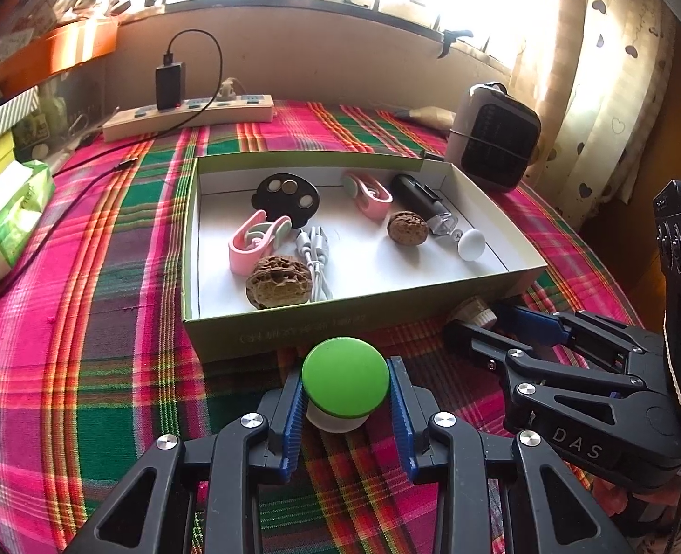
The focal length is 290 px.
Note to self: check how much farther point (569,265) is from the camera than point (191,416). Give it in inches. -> Close to 6.6 inches.
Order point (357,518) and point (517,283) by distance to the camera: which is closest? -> Going with point (357,518).
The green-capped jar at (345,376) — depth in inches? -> About 4.0 inches.
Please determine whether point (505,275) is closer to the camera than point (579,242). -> yep
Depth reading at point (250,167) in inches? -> Somewhere near 8.0 inches.
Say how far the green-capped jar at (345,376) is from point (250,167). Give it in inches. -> It comes to 6.8 inches.
